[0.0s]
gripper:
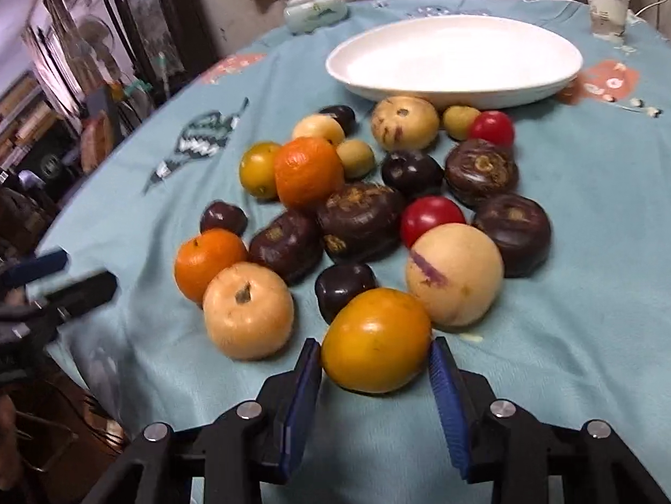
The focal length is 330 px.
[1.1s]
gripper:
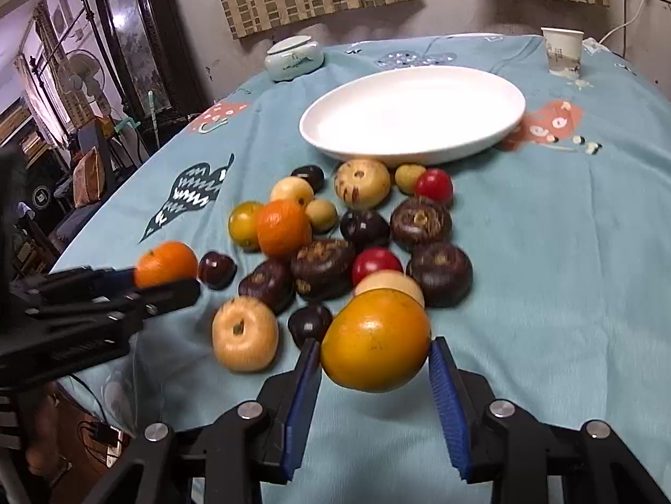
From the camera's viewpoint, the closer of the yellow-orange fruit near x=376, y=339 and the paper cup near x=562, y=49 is the yellow-orange fruit.
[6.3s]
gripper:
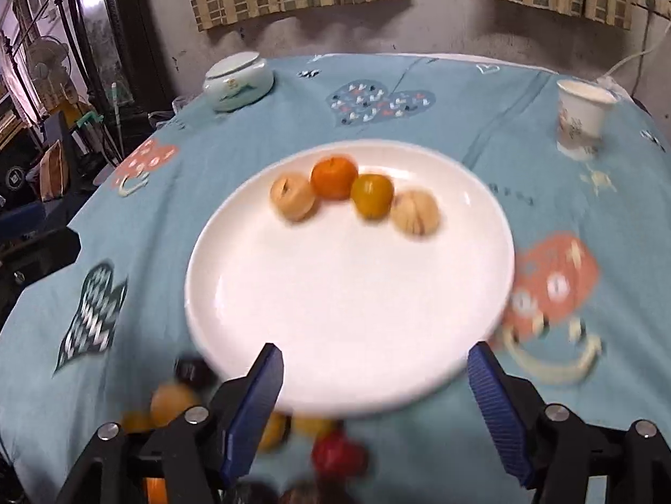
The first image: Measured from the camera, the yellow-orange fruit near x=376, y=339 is 0.11 m away.
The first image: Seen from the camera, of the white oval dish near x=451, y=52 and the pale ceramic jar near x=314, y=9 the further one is the pale ceramic jar.
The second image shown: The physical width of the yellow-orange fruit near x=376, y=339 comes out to 0.04 m.
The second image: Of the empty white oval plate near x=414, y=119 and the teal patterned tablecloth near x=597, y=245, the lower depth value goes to the teal patterned tablecloth.
